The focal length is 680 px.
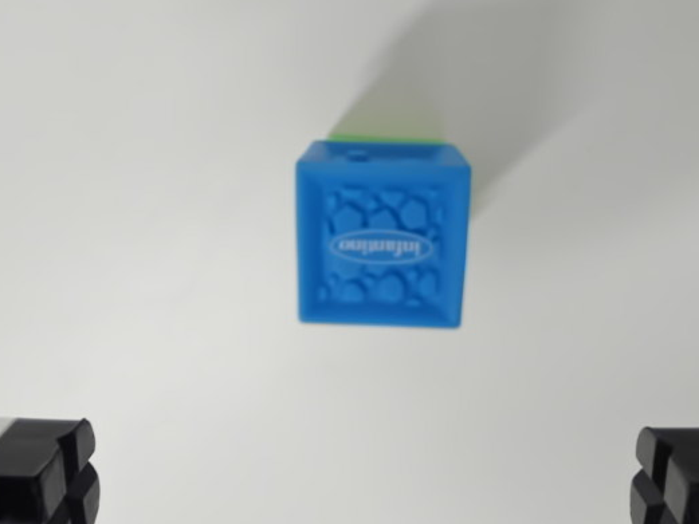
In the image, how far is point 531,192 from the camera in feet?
1.01

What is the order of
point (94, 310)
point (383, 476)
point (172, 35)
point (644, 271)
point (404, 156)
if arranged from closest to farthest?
1. point (404, 156)
2. point (172, 35)
3. point (644, 271)
4. point (94, 310)
5. point (383, 476)

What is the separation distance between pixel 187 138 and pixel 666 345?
24.7 centimetres

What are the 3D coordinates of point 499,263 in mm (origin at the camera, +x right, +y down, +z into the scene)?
(71, 1, 318)

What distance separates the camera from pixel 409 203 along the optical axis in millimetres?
211

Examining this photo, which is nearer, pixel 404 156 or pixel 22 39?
pixel 404 156

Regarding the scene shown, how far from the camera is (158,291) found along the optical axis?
1.087 ft

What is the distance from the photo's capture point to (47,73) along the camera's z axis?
0.30 meters

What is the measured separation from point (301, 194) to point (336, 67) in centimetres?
10.7

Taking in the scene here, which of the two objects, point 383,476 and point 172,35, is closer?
point 172,35

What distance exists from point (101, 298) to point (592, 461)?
261 millimetres

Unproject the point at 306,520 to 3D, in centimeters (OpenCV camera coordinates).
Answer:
(-2.3, 14.0, 36.9)

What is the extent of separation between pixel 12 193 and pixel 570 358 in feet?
0.90

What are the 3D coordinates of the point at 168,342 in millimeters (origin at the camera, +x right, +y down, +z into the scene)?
(-89, 40, 340)

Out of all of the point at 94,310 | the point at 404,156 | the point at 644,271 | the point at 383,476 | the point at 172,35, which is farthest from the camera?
the point at 383,476

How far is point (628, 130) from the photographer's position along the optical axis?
0.972ft

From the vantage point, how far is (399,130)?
0.990 feet

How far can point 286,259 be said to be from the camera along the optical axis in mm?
323

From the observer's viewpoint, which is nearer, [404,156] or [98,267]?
[404,156]

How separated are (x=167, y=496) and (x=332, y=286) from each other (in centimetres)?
21.0

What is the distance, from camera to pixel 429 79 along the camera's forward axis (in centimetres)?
29.4

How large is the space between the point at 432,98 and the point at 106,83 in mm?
142

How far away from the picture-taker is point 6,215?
1.060 ft
